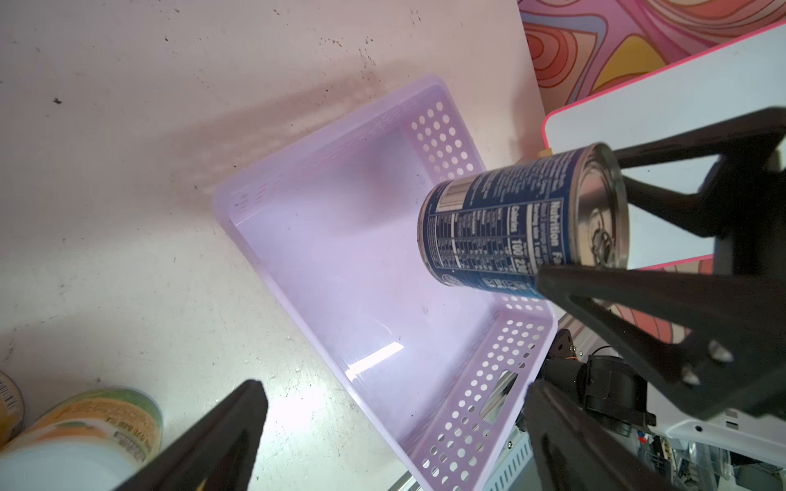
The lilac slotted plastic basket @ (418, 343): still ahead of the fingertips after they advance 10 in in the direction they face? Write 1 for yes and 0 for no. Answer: 0
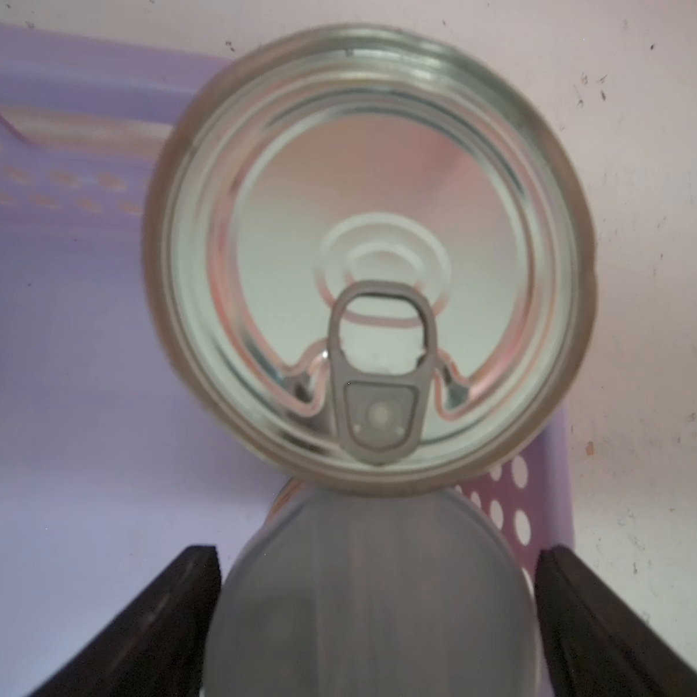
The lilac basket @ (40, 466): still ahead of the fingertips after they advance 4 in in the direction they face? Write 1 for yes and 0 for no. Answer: 0
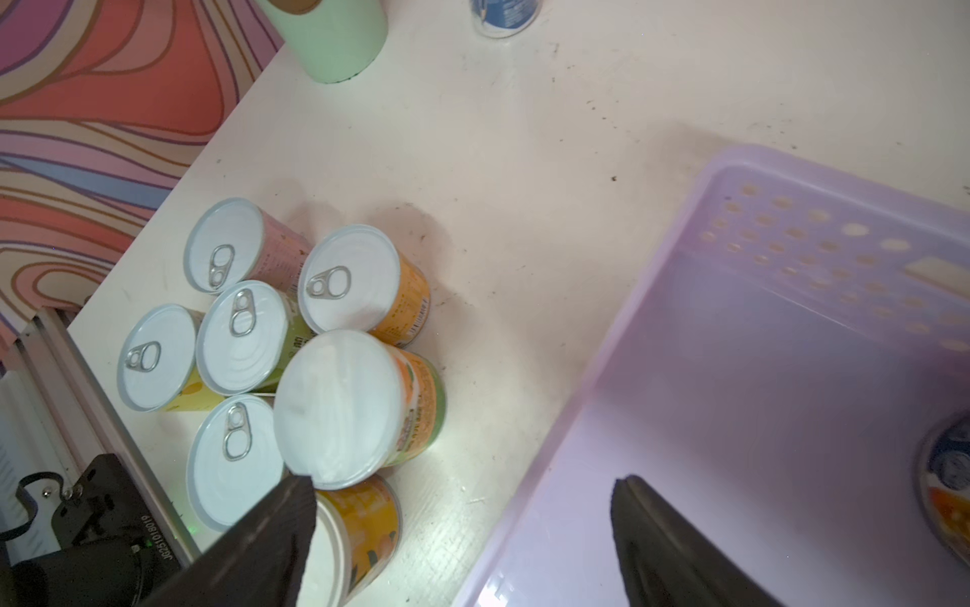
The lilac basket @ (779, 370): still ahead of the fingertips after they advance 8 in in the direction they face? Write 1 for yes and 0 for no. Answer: 0
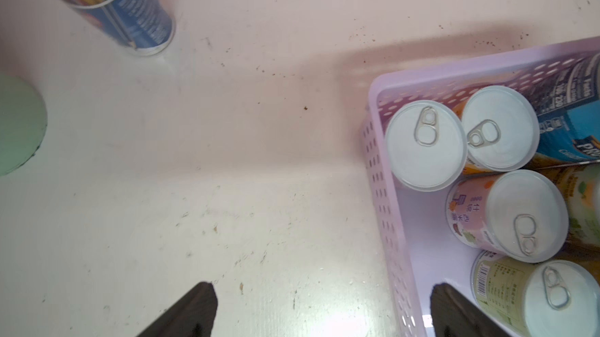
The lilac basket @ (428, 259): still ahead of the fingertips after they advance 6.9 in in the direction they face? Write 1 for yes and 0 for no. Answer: 0
